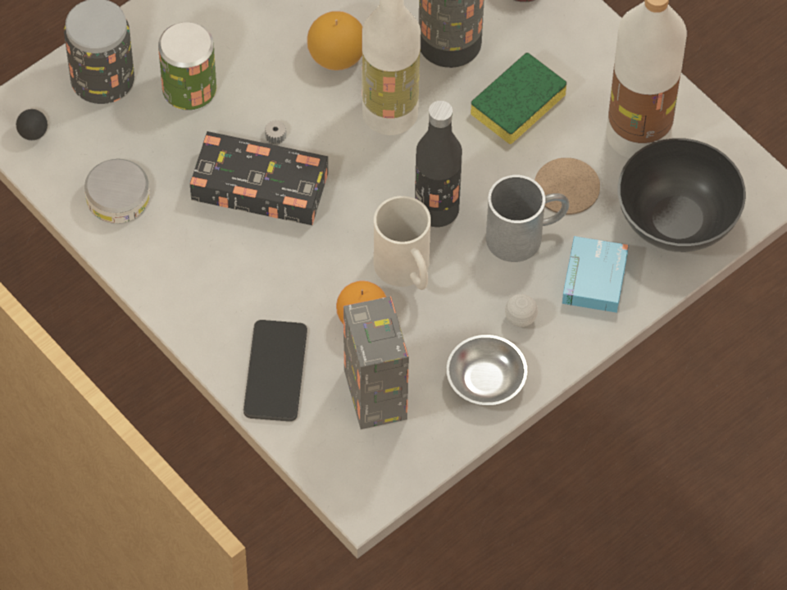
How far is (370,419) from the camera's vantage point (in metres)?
4.057

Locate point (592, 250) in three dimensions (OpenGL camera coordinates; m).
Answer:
(0.260, 0.058, -4.184)

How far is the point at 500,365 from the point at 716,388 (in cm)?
99.1

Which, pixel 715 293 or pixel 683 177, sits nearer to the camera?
pixel 683 177

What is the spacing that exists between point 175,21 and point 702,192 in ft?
2.513

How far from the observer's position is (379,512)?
401.3cm

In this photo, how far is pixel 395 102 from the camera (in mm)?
4239

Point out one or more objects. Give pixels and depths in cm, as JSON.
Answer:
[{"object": "box", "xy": [375, 362], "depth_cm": 393.7}, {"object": "mug", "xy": [519, 217], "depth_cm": 423.5}]

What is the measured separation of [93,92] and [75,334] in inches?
33.61

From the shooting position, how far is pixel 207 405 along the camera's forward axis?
5.012 m

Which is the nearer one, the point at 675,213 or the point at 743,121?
the point at 675,213

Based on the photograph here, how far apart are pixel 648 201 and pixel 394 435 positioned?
1.594 ft

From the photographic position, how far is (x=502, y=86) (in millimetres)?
4311

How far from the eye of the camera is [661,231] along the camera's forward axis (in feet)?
13.865

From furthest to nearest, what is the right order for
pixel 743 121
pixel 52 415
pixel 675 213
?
1. pixel 743 121
2. pixel 675 213
3. pixel 52 415

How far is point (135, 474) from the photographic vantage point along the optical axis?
150.63 inches

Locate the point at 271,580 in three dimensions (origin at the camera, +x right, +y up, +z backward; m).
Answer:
(-0.185, -0.434, -4.857)

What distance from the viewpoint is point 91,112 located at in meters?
4.320
